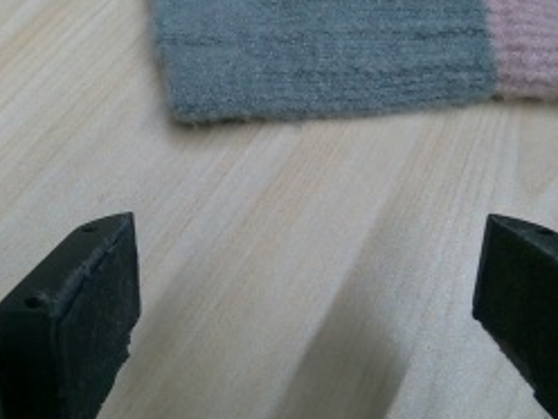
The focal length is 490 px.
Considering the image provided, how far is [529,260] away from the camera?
0.273 ft

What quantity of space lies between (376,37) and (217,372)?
0.108m

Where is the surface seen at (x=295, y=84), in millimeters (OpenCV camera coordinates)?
(5, -36, 142)

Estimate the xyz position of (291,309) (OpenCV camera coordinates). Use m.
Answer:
(0.003, 0.025, 0.122)

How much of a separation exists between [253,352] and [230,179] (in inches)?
1.83

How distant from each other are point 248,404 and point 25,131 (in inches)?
3.63

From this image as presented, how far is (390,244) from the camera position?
0.134 m

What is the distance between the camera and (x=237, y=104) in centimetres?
13.5

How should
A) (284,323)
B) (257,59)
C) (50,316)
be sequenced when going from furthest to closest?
(257,59) > (284,323) > (50,316)

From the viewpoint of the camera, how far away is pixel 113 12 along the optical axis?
0.151 m

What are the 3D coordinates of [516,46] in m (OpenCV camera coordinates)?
(0.074, -0.051, 0.155)

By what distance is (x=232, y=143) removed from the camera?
0.455 feet

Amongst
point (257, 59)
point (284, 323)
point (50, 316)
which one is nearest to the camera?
point (50, 316)

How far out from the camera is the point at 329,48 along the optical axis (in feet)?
0.485

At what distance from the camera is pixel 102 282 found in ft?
0.248

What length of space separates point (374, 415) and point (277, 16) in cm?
11.5

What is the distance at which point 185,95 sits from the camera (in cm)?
13.2

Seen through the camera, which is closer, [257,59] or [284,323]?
[284,323]

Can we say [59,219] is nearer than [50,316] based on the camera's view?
No

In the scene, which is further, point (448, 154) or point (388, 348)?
point (448, 154)

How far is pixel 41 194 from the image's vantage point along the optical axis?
12.4cm

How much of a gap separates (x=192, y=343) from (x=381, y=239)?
57 millimetres
